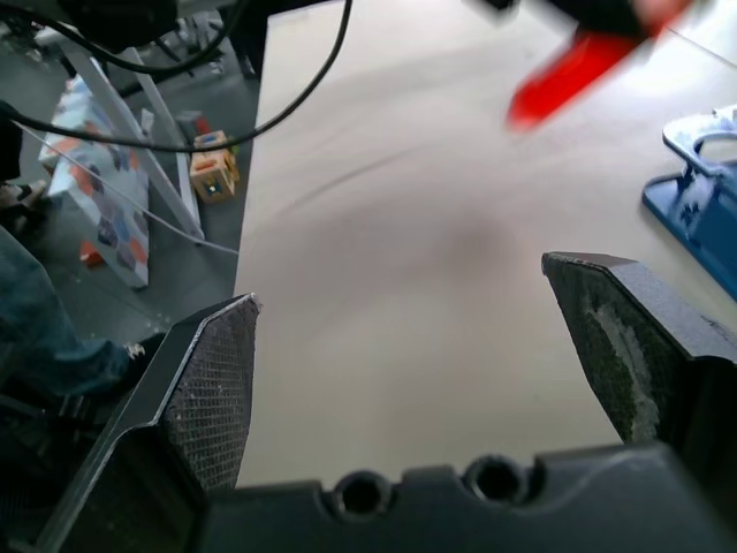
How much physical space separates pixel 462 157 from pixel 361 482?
305 mm

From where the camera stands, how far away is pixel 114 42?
25.6 cm

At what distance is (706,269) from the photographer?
0.224 meters

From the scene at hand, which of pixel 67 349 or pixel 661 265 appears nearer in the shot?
pixel 661 265

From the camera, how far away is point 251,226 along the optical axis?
30.9 cm

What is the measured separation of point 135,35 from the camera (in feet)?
0.843

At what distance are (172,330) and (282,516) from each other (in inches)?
1.63

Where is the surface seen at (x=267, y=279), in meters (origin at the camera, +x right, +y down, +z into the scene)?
(-0.056, 0.001, 0.269)

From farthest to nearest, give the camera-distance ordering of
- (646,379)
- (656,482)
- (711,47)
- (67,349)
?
1. (67,349)
2. (711,47)
3. (646,379)
4. (656,482)

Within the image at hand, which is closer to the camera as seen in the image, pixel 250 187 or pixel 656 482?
pixel 656 482

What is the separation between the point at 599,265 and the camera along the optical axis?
3.08 inches

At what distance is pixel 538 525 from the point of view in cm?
4.1

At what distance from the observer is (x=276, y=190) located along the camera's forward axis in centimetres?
33.2

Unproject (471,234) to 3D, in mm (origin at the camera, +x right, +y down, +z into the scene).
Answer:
(64, -25, 269)

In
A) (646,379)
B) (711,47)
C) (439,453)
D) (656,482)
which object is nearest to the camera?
(656,482)

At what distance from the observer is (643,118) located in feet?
1.080

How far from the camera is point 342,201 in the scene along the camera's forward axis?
1.022 ft

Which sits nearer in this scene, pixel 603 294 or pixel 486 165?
pixel 603 294

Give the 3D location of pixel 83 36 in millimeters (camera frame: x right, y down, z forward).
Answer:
(-168, -144, 268)

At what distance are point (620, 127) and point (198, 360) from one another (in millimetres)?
353

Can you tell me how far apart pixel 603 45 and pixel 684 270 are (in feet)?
0.399

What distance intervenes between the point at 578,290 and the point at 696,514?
0.169ft
